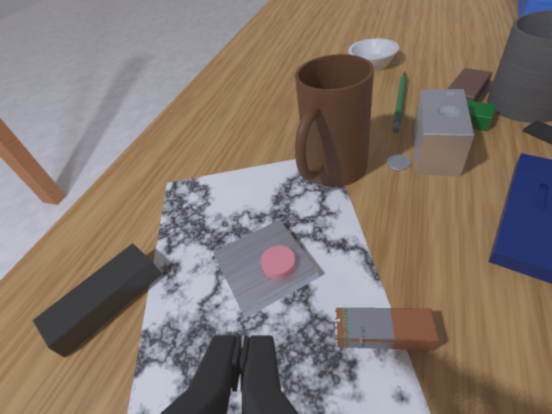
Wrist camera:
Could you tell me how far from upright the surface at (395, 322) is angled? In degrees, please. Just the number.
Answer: 90
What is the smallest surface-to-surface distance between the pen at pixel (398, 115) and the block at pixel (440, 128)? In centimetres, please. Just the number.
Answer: 1.6
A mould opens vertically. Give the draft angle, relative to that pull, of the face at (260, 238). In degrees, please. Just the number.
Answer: 90
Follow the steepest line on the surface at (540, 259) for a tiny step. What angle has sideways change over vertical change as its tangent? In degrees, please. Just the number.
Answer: 90
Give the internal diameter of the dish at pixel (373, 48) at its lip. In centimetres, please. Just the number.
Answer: 6.5
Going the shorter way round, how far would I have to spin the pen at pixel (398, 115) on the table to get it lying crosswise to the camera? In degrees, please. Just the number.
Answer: 72
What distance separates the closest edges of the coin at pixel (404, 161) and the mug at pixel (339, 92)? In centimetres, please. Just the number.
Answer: 2.1
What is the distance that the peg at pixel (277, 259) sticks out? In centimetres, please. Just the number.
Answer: 0.7
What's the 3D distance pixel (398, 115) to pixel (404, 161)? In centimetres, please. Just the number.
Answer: 8.1
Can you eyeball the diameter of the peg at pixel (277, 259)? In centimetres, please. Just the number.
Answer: 2.9
